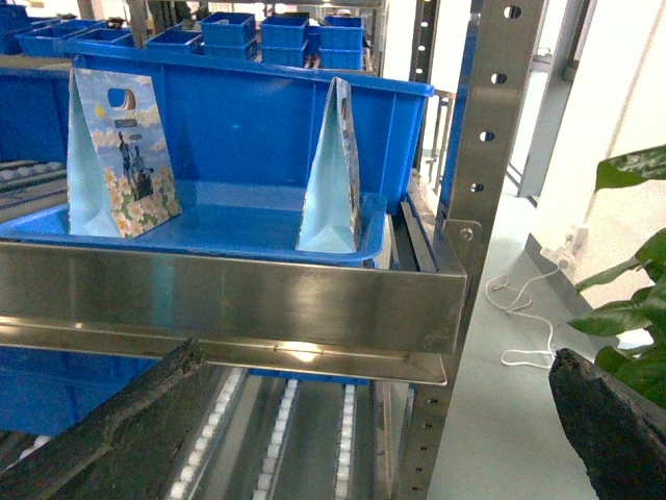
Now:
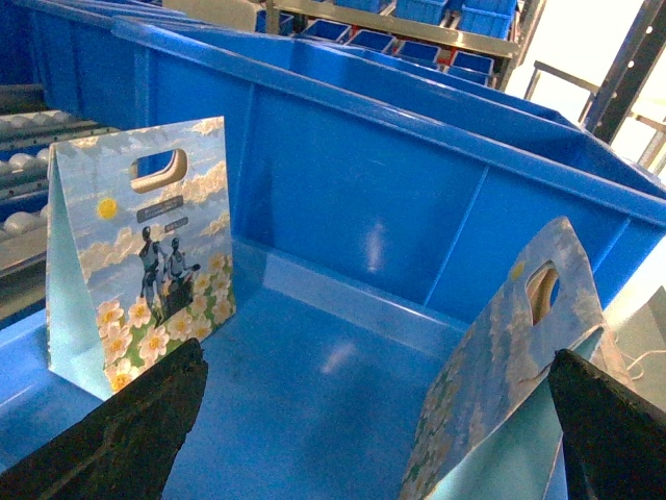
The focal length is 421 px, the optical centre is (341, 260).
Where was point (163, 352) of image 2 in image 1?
[142, 218]
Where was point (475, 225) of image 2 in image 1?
[318, 123]
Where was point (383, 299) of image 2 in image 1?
[278, 189]
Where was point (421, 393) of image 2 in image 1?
hidden
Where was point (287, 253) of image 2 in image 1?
[209, 181]
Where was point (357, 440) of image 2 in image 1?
[274, 242]
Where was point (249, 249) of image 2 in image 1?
[183, 184]
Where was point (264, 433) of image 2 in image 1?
[216, 246]
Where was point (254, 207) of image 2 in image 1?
[179, 153]
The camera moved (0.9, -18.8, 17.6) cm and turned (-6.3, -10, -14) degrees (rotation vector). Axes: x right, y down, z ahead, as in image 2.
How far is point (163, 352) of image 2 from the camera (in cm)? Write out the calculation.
Match in image 1: (142, 218)
Lens distortion: small
Without the rotation = (142, 218) rotated by (6.3, 10, 14) degrees = (242, 138)
Parallax in y = 138 - 352 = -214 px
Pixels from centre = 138 - 260 = -122 px
Depth = (focal length · move down - pixels from centre · move ahead) / parallax = (421 · (-18.8) - (-122) · 17.6) / (-214) = (-7914.8 - (-2147.2)) / (-214) = -5767.6 / (-214) = 27.0 cm
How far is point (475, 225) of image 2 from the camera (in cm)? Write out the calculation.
Match in image 1: (318, 123)
Lens distortion: small
Without the rotation = (318, 123) rotated by (6.3, 10, 14) degrees = (434, 75)
Parallax in y = 75 - 225 = -150 px
Pixels from centre = 75 - 260 = -185 px
Depth = (focal length · move down - pixels from centre · move ahead) / parallax = (421 · (-18.8) - (-185) · 17.6) / (-150) = (-7914.8 - (-3256)) / (-150) = -4658.8 / (-150) = 31.1 cm
